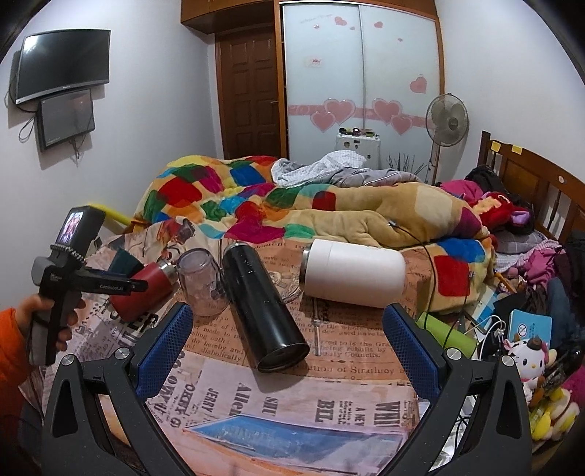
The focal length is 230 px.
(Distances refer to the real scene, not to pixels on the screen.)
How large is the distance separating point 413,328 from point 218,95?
3.046 metres

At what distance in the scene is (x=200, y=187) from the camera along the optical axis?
82.1cm

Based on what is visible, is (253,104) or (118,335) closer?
(118,335)

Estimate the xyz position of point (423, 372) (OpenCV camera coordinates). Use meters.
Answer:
(0.057, 0.054, 0.069)

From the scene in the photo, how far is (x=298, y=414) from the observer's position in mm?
195

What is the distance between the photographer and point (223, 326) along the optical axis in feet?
0.981

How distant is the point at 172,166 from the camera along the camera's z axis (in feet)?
3.025

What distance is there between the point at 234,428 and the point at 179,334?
0.179m

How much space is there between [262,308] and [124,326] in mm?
256

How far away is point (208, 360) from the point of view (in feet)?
0.833

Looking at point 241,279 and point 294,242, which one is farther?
point 294,242

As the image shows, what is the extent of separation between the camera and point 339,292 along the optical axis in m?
0.284

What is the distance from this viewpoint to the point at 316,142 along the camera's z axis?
1.969 m

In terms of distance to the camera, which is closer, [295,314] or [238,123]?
[295,314]

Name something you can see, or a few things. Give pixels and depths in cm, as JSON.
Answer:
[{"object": "black flask", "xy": [263, 307], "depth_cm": 25.1}]

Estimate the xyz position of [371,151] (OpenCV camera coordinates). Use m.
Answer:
(0.678, -0.716, 1.595)

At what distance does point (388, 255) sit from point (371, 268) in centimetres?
3.2

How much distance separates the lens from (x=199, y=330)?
0.292m
